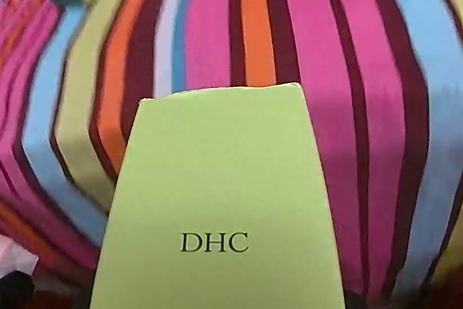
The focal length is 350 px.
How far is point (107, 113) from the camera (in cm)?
20.5
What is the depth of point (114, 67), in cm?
21.7
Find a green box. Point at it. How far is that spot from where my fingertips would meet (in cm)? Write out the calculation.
Where the fingertips would meet: pixel (223, 268), depth ≈ 12.9 cm
Green box: pixel (220, 275), depth ≈ 7.7 cm
Forward = object depth − fingertip depth = 7.7 − 12.9 = -5.2 cm
Right of the fingertips ≈ -0.1 cm
Down from the fingertips ≈ -1.3 cm
Distance = √(forward² + right² + down²) = √((-5.2)² + (-0.1)² + (-1.3)²) = 5.4 cm
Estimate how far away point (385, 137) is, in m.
0.164
